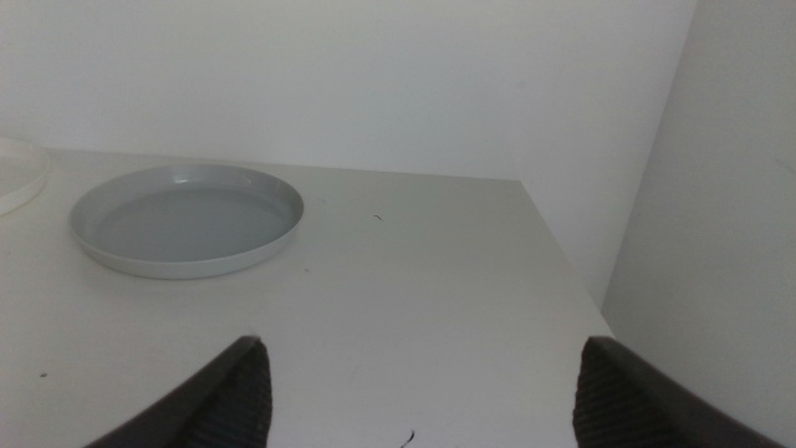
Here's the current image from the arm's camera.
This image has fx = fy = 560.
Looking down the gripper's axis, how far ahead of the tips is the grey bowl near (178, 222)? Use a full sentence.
Projected onto the approach axis, the distance from the fingertips to the grey bowl near (178, 222) comes to 364 mm.
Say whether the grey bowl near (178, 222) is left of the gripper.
yep
